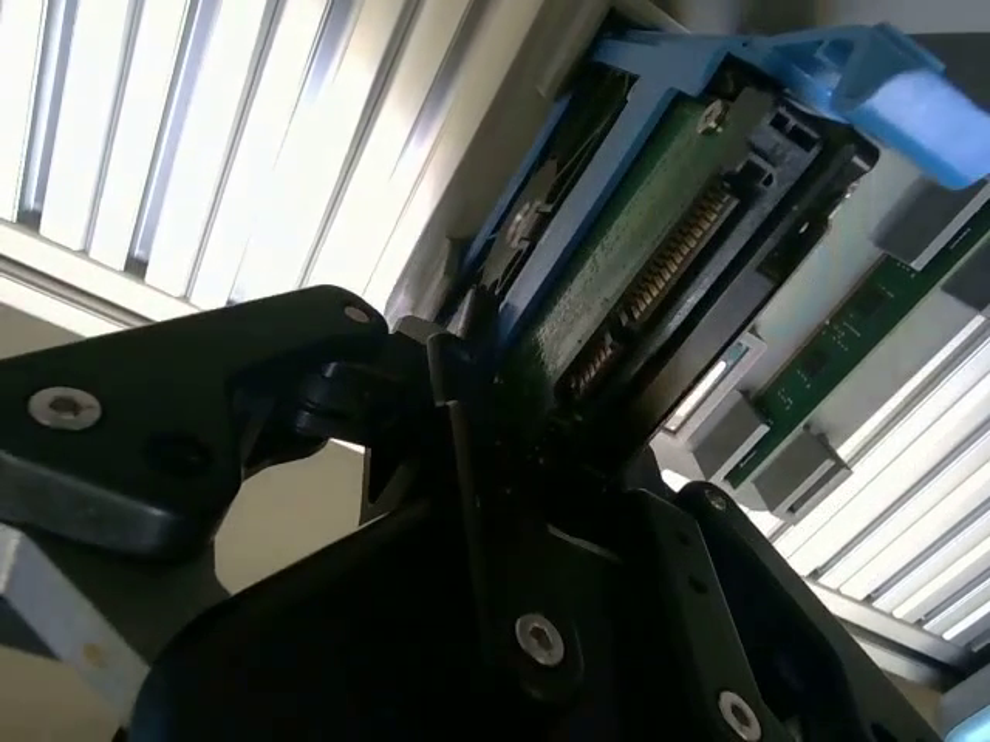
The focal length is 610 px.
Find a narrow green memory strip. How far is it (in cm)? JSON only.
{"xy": [894, 286], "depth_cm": 22.1}
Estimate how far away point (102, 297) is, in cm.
25.1
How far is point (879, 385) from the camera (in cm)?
26.0
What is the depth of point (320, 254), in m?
0.238
